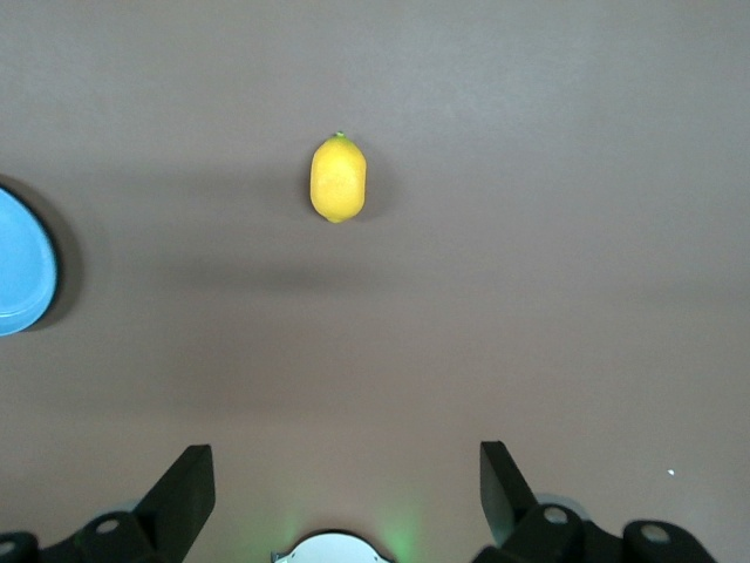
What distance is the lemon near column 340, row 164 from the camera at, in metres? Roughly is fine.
0.45
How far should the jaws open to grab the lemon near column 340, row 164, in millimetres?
55
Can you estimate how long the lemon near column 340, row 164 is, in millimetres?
94
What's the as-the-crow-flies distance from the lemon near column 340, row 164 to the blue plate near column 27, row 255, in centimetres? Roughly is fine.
39
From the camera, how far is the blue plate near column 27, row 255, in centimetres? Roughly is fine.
53
